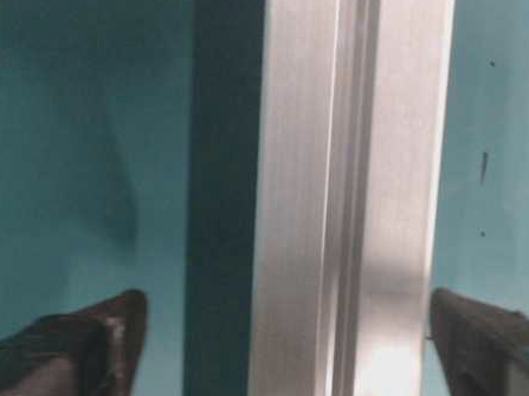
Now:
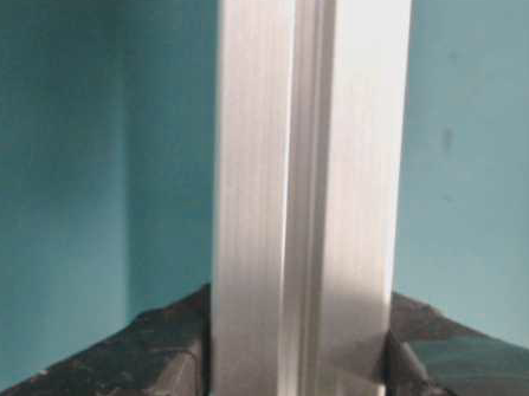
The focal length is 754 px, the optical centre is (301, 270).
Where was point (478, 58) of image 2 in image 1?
[526, 64]
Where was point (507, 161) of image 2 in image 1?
out of view
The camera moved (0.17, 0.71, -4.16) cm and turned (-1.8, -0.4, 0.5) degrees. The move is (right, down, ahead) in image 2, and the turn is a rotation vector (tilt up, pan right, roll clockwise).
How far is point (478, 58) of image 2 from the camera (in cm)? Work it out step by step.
Same point in image 1: (526, 64)
Lens distortion: small
With the camera's turn undone = (526, 64) rotated by (1.8, 0.4, -0.5) degrees = (532, 36)
Parallax in x = 532 - 478 = 54 px
Pixels from centre = 532 - 301 = 231 px
Depth = (focal length * move right - pixels from centre * move ahead) / parallax = (754 * 0.17 - 231 * (-4.16)) / 54 = (128.18 - (-960.96)) / 54 = 1089.14 / 54 = 20.2 cm
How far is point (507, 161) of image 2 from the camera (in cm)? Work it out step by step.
Same point in image 1: out of view, so can't triangulate
Estimated depth: about 21.0 cm
